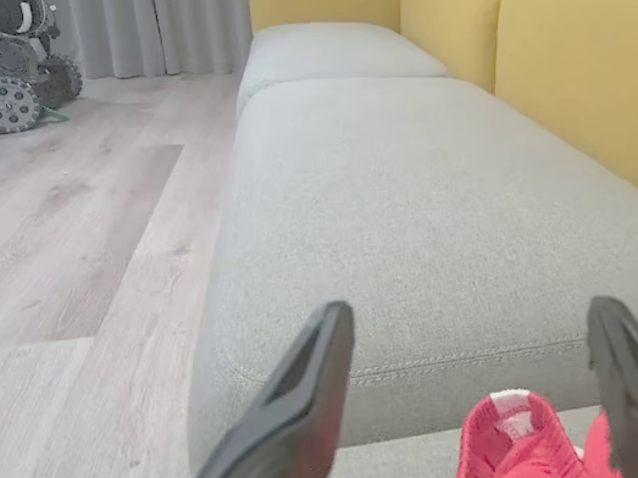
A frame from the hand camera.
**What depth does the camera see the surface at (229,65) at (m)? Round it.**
Around 3.51 meters

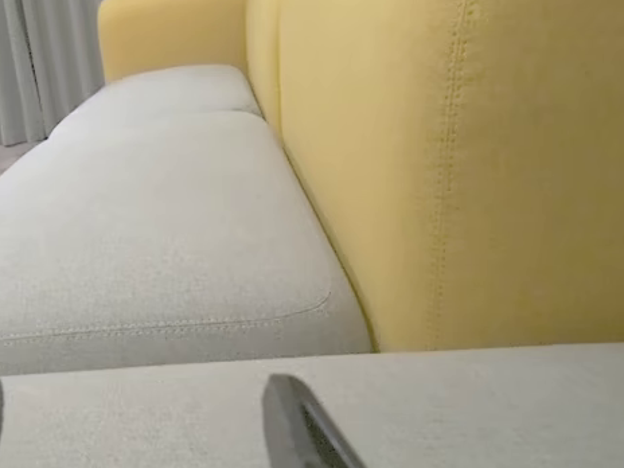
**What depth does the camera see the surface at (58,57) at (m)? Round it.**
Around 3.52 meters

